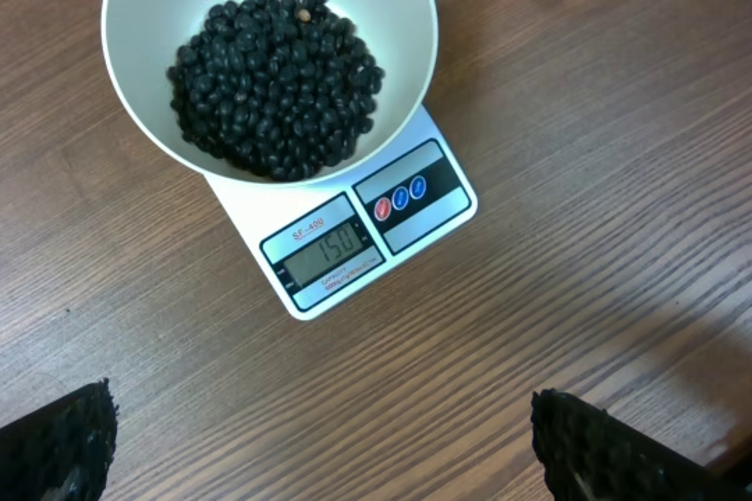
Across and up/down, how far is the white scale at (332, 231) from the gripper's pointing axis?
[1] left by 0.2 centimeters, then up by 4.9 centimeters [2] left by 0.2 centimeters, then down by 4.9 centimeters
2
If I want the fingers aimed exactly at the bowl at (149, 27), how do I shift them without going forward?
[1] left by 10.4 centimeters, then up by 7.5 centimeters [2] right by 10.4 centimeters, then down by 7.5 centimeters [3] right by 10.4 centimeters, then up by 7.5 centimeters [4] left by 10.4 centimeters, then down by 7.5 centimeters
1
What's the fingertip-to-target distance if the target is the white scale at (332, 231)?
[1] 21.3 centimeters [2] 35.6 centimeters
1
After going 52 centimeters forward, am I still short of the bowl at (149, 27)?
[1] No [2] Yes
1
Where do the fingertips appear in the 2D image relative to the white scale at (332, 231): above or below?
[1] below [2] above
1
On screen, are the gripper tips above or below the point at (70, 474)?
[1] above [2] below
1
